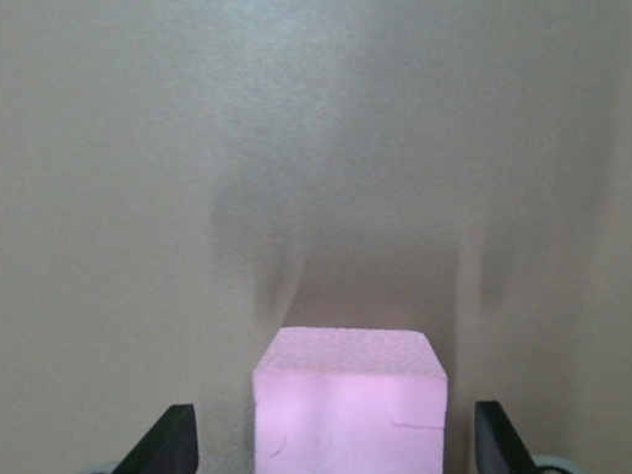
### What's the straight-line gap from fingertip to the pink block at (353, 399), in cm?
2.5 cm

